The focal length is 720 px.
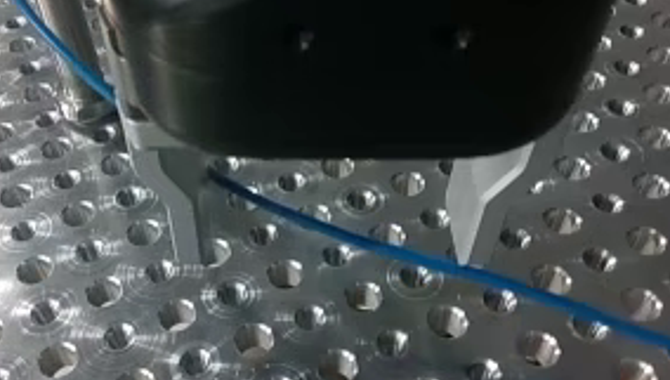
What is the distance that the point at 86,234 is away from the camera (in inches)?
7.26

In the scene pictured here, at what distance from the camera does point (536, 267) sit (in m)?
0.179

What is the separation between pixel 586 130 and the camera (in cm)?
21.2

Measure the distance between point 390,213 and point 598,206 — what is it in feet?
0.180

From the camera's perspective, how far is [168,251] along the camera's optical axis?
18.1 centimetres

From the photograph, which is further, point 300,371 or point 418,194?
point 418,194

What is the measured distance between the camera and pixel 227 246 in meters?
0.182

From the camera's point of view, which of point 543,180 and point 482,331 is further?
point 543,180

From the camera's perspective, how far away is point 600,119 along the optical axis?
21.6 centimetres

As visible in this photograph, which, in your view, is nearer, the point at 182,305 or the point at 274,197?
the point at 182,305

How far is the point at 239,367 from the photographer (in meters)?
0.159

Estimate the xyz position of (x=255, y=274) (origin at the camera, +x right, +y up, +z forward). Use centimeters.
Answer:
(-2.0, -2.1, 17.6)

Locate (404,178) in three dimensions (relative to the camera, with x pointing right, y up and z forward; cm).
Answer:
(1.9, 0.3, 19.9)

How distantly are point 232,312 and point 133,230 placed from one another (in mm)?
39

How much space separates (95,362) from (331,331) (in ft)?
0.179

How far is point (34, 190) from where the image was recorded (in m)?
0.195

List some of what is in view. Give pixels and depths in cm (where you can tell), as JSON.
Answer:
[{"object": "blue cable", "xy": [385, 253]}, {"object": "upright post", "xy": [46, 17], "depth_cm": 19.2}]

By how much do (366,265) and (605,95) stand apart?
0.097m
